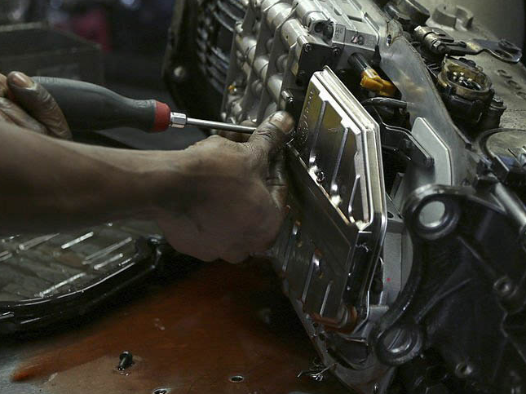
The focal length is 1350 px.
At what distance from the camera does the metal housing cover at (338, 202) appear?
105.8 centimeters.
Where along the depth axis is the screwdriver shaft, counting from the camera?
115.5 centimeters.
